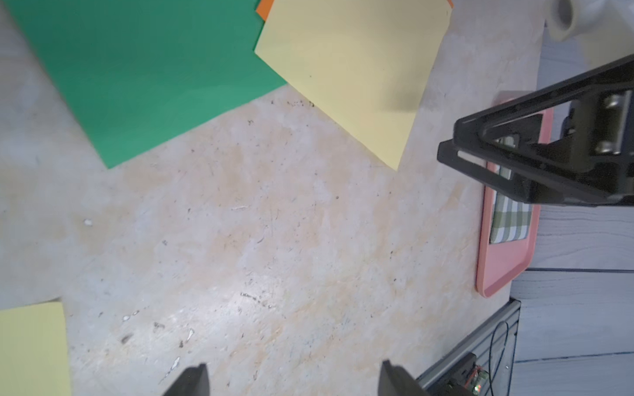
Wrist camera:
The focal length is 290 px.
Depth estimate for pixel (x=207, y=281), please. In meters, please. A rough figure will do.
0.21 meters
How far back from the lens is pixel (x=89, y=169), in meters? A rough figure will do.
0.15 meters
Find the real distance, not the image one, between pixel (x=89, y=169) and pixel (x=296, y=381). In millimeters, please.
249 millimeters
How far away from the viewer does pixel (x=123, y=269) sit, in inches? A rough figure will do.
7 inches
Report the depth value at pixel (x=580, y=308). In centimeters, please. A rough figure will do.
61 centimeters
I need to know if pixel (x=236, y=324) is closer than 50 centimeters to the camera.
yes
